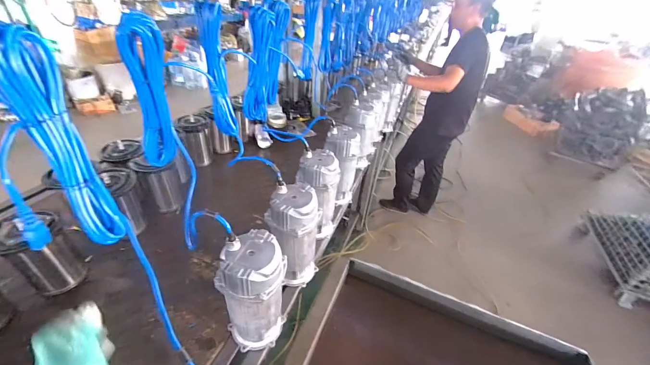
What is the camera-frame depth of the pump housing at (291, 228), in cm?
79.4
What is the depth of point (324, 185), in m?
0.890
